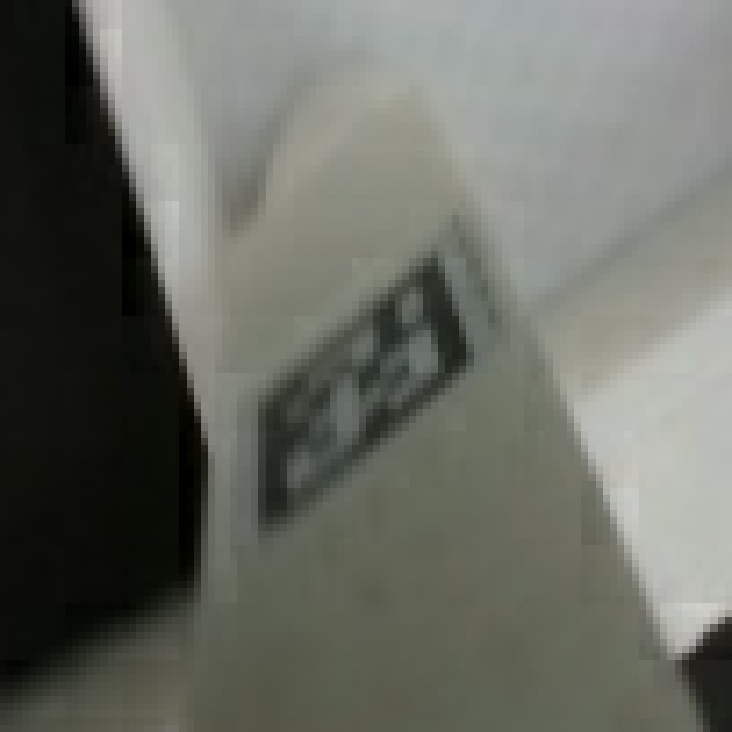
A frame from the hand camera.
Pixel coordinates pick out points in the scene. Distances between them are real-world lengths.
As the crow flies, the spot at 147,161 to the spot at 728,627 is 4.5in.
In camera coordinates, the spot at 728,627 has a depth of 8.1in.
Depth comparison of the spot at 527,491 and the spot at 534,290: the farther is the spot at 534,290.
When the spot at 82,312 and the spot at 147,161 are compared by camera distance, the farther is the spot at 82,312.
From the lens, the spot at 513,175 is about 7.3in away.
The spot at 462,53 has a depth from the camera of 7.1in.
